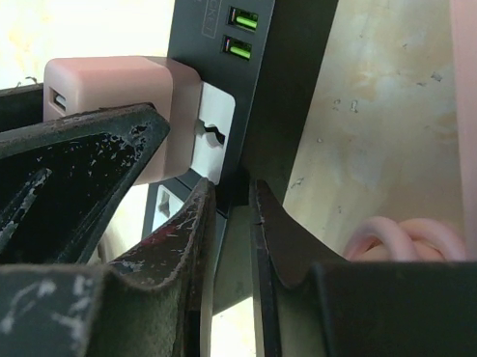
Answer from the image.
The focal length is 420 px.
Q: Keeping the plug at (114, 101) where it is, which way must the black strip at (273, 10) be moved to reach it, right or left?
Options: right | left
A: left
Q: Image question: is the plug at (114, 101) up or down from the black strip at (273, 10)?
Options: up | down
A: down
